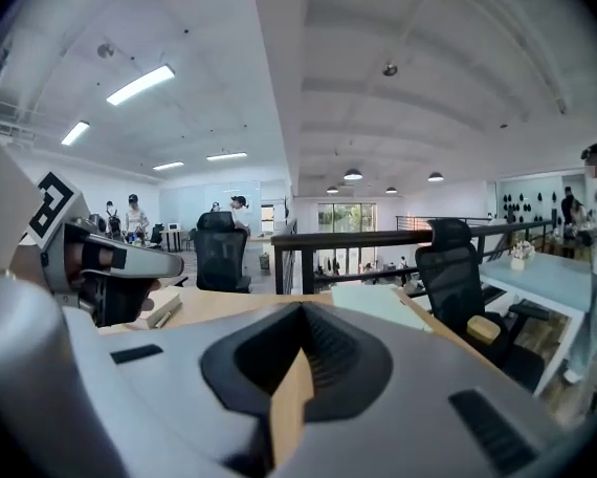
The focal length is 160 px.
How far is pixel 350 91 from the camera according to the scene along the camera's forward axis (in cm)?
231.1

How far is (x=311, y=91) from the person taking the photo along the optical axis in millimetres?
2378

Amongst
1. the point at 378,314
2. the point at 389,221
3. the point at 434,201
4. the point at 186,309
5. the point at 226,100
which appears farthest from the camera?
the point at 389,221

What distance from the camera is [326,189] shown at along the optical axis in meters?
7.02

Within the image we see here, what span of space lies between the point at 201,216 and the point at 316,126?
396.1 cm

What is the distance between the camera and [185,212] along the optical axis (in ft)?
16.89

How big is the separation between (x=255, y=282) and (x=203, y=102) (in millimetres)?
4015

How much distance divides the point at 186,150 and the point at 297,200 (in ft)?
17.02

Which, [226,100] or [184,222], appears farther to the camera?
[184,222]

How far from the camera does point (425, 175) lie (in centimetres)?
484.2

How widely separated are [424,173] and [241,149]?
23.101ft

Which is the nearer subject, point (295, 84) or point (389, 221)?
point (295, 84)

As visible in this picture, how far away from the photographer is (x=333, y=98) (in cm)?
254.7

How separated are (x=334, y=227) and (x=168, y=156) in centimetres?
792.3

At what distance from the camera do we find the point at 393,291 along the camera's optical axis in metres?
0.55

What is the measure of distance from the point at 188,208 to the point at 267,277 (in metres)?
4.46

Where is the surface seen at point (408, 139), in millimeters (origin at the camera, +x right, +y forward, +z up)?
(3528, 3812, 3101)

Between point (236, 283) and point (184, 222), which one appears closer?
point (236, 283)

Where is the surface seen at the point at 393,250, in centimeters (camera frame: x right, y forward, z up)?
(420.8, 639.7, -54.5)

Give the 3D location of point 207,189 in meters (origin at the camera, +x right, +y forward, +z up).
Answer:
(-3.354, 5.195, 1.784)

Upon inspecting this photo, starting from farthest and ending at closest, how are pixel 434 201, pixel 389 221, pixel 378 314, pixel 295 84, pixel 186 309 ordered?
pixel 389 221 > pixel 434 201 > pixel 295 84 > pixel 186 309 > pixel 378 314

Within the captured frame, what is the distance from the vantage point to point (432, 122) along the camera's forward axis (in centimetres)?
272.5

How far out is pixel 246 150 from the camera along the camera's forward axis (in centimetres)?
489.9
